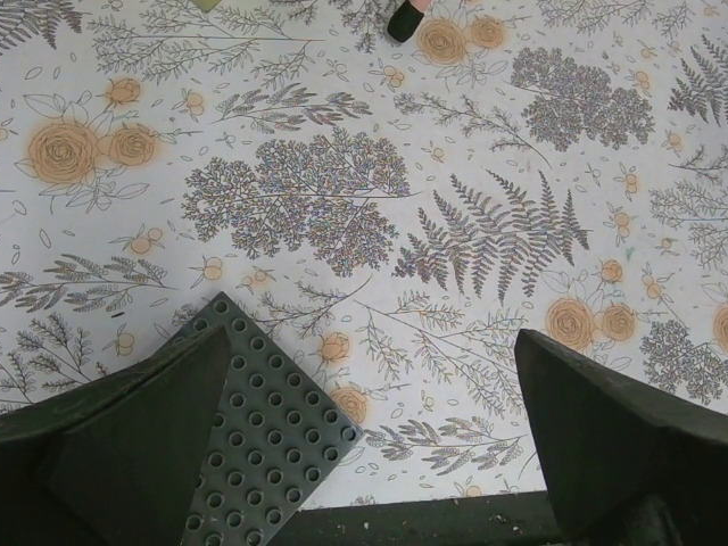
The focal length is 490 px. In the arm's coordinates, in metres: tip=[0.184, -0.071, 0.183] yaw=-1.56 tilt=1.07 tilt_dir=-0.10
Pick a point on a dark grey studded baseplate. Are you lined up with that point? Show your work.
Dark grey studded baseplate: at (286, 435)
Going straight down, the gripper lands at: (319, 357)
Gap right in the image ~ -0.020 m
Gap up in the image ~ -0.048 m
Image right, in the arm's axes = (cos(yaw), sin(yaw)) = (cos(-1.56), sin(-1.56)) = (0.011, -1.000)
Image up, in the arm's axes = (-sin(yaw), cos(yaw)) = (1.000, 0.011)
Move = gap right * image right + gap up * image up = -0.020 * (0.011, -1.000) + (-0.048) * (1.000, 0.011) = (-0.048, 0.019) m
Target = tip + move = (0.184, -0.071) + (-0.048, 0.019) = (0.136, -0.052) m
Distance to move = sqrt((-0.048)**2 + 0.019**2) = 0.052 m
Lined up (within 0.02 m)? 0.052 >= 0.02, so no
